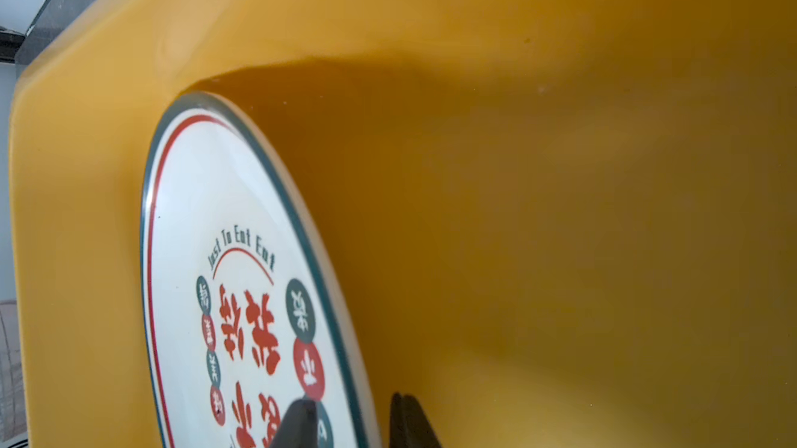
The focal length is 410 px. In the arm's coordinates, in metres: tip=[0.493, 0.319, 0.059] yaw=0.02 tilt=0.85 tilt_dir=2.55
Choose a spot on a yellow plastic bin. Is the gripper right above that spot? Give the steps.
Yellow plastic bin: pixel (599, 140)
Where the gripper would land: (423, 365)
Error right in the image ≈ 0.045 m
Error up in the image ≈ 0.060 m
Image right, in the arm's axes = (cos(yaw), sin(yaw)) = (cos(0.02), sin(0.02)) = (1.000, 0.020)
Image up, in the arm's axes = (-sin(yaw), cos(yaw)) = (-0.020, 1.000)
Move = error right × image right + error up × image up = 0.045 × (1.000, 0.020) + 0.060 × (-0.020, 1.000) = (0.044, 0.061) m
Target = tip + move = (0.493, 0.319) + (0.044, 0.061) = (0.537, 0.380) m
Distance to move = √(0.044² + 0.061²) = 0.075 m
Lined up (within 0.02 m)? 0.075 ≥ 0.02, so no
